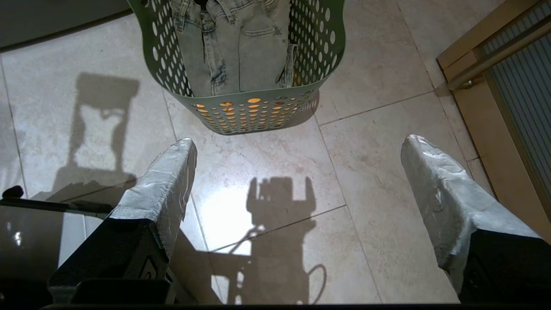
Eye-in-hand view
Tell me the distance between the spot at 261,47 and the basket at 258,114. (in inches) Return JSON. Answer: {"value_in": 6.5}
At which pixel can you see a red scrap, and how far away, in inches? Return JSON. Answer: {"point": null, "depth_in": null}
